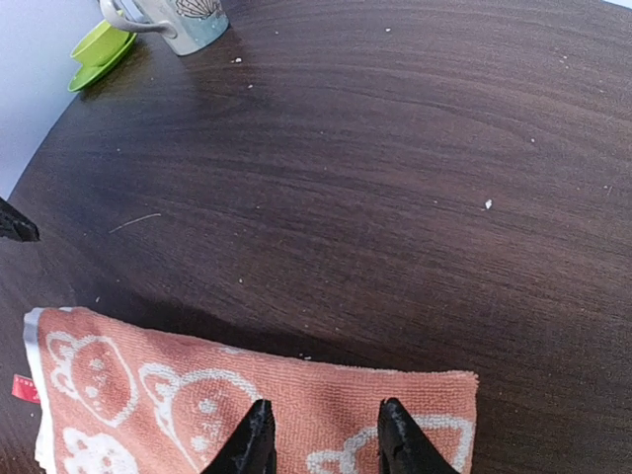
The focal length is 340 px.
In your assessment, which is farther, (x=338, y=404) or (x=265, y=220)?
(x=265, y=220)

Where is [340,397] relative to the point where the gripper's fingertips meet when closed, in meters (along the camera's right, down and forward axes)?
(0.005, 0.005, 0.021)

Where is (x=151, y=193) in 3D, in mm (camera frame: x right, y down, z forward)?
(-126, -31, 226)

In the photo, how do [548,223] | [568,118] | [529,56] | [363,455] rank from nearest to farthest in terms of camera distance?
[363,455]
[548,223]
[568,118]
[529,56]

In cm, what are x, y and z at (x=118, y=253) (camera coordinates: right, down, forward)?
(-14.5, 1.3, 21.0)

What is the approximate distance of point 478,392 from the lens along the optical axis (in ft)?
0.382

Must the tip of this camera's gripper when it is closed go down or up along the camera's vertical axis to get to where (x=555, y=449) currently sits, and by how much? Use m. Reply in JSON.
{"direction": "down", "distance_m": 0.034}

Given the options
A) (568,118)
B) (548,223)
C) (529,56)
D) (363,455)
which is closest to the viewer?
(363,455)

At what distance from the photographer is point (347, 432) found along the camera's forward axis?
0.107 metres

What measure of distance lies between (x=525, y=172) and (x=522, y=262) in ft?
0.168

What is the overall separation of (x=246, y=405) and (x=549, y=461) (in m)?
0.128

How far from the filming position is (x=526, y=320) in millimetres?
123

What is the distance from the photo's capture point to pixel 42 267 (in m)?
0.239

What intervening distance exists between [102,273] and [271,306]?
143 millimetres

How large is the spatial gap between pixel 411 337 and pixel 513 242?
0.066 m

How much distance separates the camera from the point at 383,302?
0.478 ft

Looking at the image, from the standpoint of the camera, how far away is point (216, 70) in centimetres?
28.0

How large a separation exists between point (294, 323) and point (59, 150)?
0.405 meters

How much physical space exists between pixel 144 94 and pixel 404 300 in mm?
338

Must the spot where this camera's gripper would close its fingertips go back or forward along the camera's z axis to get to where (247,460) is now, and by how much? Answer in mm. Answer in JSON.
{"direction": "back", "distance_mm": 31}

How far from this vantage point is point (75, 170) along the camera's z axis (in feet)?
0.953

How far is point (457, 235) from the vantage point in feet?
0.490

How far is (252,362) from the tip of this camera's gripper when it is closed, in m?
0.048

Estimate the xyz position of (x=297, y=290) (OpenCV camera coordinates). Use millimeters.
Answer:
(-11, 27, 160)

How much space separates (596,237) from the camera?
0.413ft

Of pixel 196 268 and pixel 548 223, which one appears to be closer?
pixel 548 223
